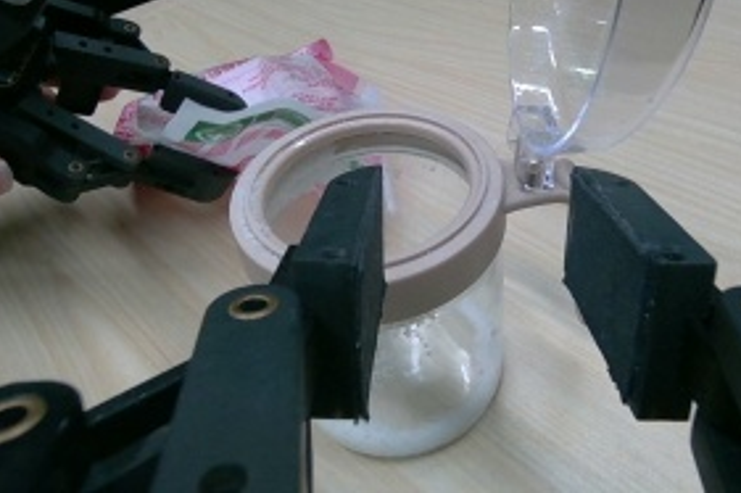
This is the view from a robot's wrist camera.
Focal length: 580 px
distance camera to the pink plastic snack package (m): 0.30
